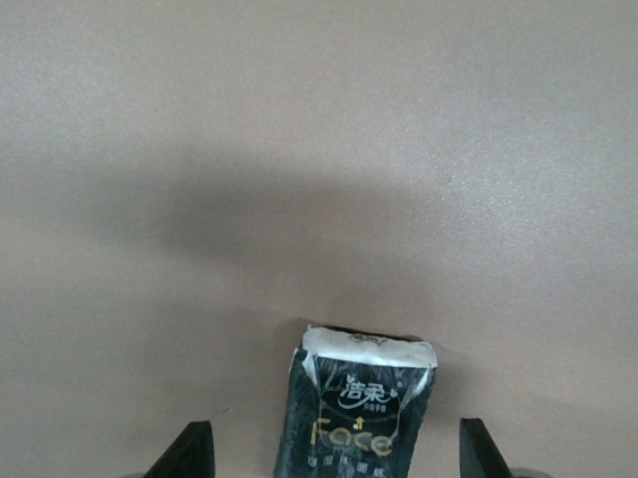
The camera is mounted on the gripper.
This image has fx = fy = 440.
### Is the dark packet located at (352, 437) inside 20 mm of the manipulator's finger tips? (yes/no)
yes

